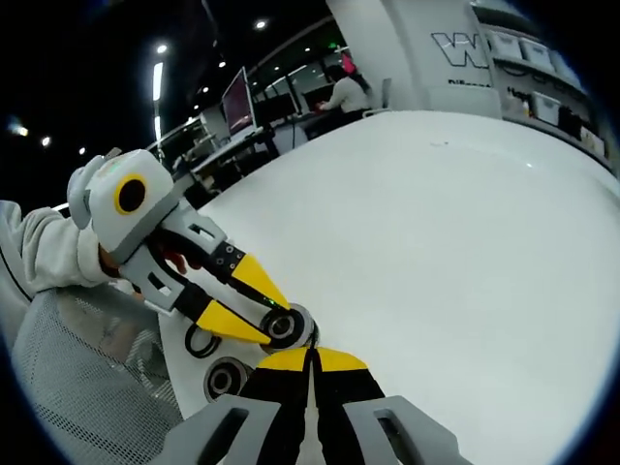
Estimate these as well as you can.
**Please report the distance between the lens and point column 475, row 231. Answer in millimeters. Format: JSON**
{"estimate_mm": 153}

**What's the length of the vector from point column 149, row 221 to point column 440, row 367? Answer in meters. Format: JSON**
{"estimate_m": 0.223}

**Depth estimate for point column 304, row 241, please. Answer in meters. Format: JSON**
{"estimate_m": 0.229}

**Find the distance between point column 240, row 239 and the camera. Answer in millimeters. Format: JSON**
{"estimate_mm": 284}

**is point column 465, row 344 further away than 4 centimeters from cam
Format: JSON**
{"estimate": true}

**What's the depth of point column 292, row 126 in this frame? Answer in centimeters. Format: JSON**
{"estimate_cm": 183.0}

